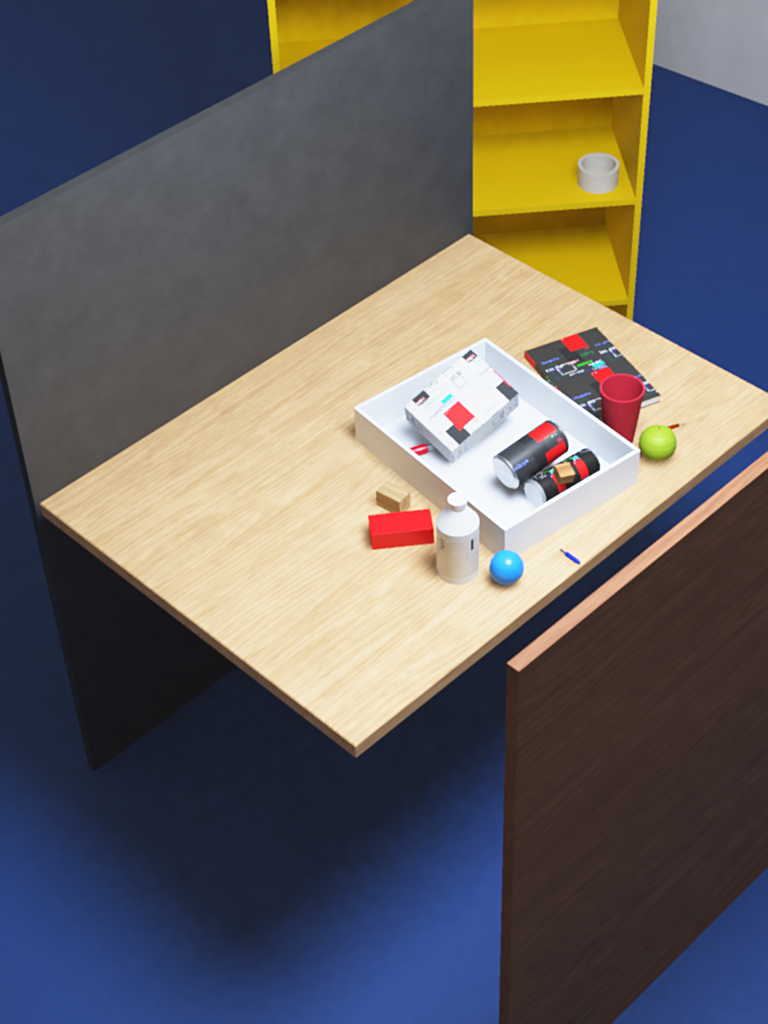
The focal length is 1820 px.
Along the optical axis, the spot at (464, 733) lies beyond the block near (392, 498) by 61 cm.
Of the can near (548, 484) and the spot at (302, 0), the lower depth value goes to the can near (548, 484).
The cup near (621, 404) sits 310 cm from the camera.
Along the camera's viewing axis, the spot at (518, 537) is 298 cm out.
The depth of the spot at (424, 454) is 318 cm.
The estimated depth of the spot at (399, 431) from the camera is 323 cm.
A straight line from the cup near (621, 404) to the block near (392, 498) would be 42 cm long.
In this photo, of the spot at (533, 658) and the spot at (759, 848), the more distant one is the spot at (759, 848).
